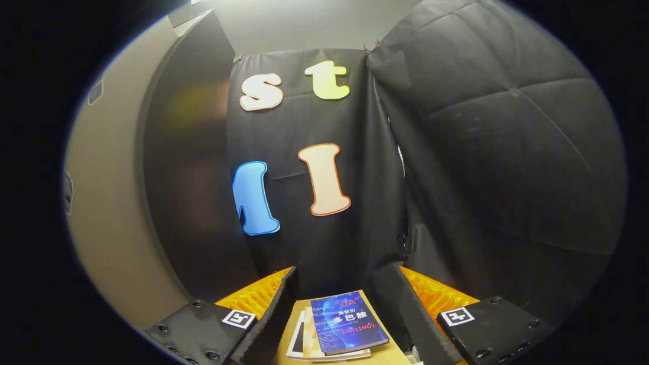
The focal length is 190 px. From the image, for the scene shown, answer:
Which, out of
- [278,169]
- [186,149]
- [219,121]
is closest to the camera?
[186,149]

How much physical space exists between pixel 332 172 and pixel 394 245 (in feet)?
1.45

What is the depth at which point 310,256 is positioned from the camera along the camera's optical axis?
72.5 cm

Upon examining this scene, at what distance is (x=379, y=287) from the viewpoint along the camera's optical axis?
0.75m

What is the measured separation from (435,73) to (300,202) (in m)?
0.70

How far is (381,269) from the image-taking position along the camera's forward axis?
75.3cm

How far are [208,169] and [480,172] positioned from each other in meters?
0.63

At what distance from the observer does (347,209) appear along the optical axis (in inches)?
30.36

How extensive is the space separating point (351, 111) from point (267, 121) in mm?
369

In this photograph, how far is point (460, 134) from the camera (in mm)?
382

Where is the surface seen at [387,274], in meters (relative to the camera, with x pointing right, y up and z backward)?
(0.277, -0.478, -0.728)

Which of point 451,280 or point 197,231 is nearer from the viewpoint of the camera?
point 197,231

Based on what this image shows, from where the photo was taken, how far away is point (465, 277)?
0.40 metres

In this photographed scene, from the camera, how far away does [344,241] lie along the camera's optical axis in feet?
2.51

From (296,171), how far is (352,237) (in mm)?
392

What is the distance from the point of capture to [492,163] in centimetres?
30.1

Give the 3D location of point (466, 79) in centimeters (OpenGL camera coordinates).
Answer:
(34.1, 30.3, -30.0)

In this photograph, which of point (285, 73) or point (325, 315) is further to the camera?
point (285, 73)

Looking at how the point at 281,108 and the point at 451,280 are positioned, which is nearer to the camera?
the point at 451,280

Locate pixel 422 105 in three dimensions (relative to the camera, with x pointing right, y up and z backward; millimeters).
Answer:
(306, 288, -502)

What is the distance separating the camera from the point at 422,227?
0.65m

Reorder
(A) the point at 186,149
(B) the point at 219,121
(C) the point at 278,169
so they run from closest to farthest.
(A) the point at 186,149 → (B) the point at 219,121 → (C) the point at 278,169

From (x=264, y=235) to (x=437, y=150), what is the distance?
0.70 metres
